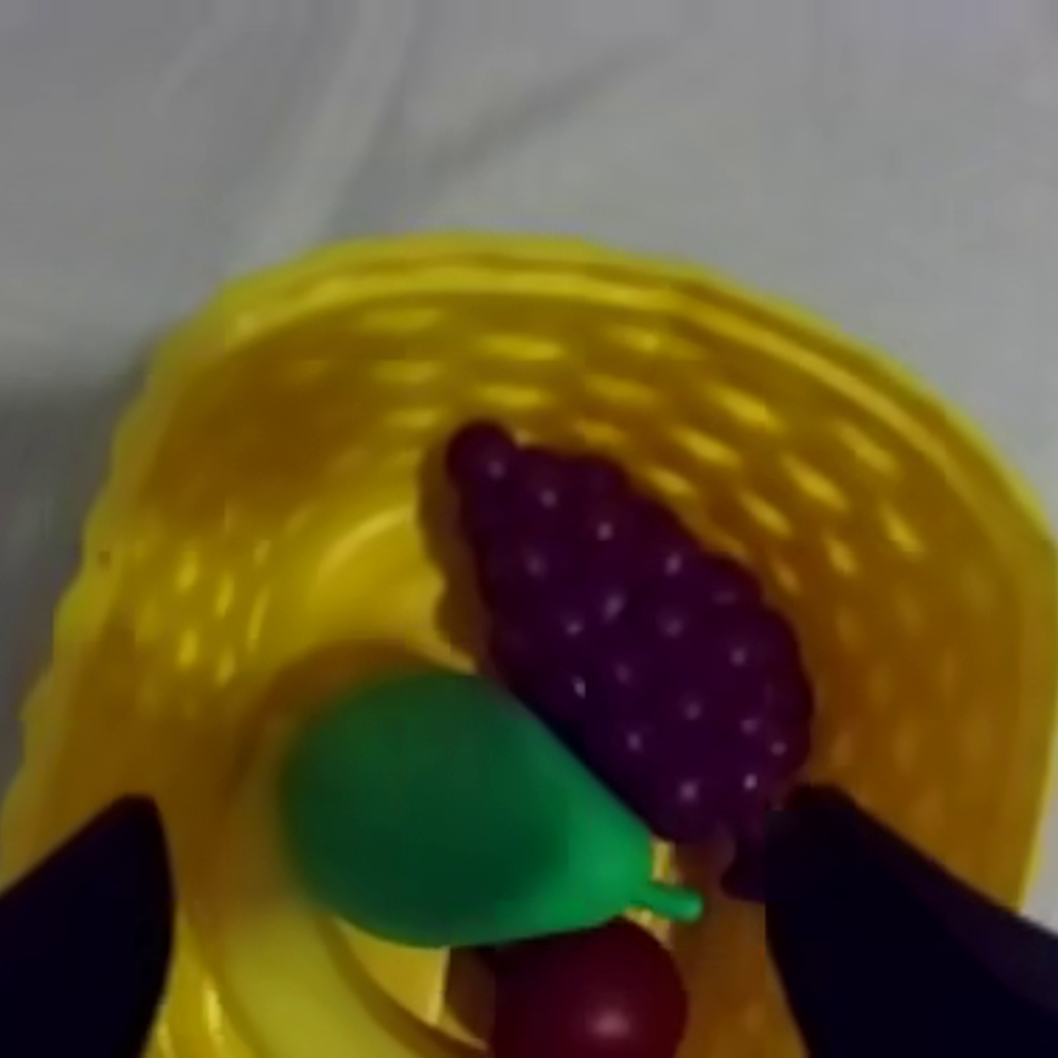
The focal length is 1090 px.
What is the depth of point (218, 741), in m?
0.262
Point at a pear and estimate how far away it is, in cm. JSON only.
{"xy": [448, 817], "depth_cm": 23.3}
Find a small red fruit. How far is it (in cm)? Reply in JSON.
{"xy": [589, 989], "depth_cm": 23.7}
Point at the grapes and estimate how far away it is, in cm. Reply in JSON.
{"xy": [631, 634], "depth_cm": 25.1}
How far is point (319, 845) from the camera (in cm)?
24.5
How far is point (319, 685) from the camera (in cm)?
28.7
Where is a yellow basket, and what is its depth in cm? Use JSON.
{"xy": [913, 505], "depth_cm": 22.9}
